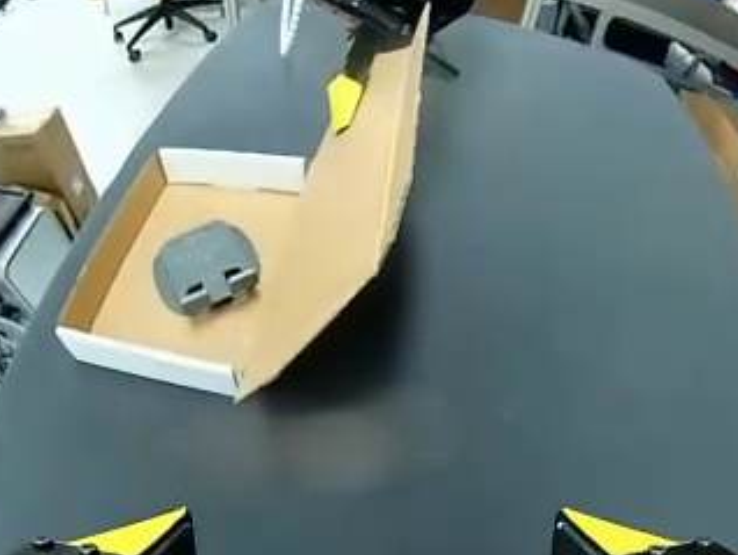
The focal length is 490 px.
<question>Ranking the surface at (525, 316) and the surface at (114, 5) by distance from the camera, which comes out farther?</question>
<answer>surface at (114, 5)</answer>
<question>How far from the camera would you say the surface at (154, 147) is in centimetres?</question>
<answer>46.9</answer>
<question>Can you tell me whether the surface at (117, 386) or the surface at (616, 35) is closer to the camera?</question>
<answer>surface at (117, 386)</answer>
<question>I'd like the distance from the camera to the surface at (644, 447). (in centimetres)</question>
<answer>30.5</answer>
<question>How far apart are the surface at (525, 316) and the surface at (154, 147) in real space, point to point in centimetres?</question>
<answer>39.9</answer>
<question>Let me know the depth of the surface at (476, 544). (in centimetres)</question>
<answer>26.2</answer>
